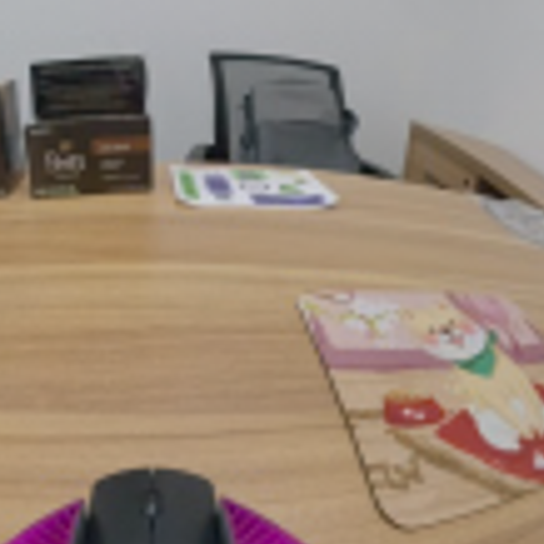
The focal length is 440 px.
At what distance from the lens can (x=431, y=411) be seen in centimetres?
26.5

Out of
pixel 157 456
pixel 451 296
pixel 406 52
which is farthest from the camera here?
pixel 406 52

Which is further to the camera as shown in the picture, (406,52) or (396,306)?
(406,52)

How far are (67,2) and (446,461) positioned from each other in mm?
1727

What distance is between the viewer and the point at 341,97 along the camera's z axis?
131.3cm

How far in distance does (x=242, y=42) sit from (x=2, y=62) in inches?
35.69

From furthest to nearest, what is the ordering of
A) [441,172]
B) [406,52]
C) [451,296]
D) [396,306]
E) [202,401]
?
1. [406,52]
2. [441,172]
3. [451,296]
4. [396,306]
5. [202,401]

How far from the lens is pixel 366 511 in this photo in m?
0.199

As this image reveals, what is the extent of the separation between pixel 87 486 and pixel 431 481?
190mm

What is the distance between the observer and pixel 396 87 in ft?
5.552

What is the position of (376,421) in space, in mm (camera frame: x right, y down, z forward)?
(67, 86, 249)

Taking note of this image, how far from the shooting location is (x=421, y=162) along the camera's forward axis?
4.709 ft

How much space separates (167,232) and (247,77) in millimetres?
992

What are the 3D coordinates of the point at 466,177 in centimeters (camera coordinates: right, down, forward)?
(59.7, -29.9, 119.1)

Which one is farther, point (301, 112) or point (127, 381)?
point (301, 112)

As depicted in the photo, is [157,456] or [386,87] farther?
[386,87]

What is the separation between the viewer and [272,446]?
22.6cm

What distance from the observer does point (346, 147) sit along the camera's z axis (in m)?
1.244

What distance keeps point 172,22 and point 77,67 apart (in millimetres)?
1223

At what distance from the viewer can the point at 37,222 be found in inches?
16.36

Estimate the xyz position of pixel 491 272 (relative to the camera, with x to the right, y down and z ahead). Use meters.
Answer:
(0.268, -0.012, 0.476)

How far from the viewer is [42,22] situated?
1272 millimetres

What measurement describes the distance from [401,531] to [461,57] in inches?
79.86
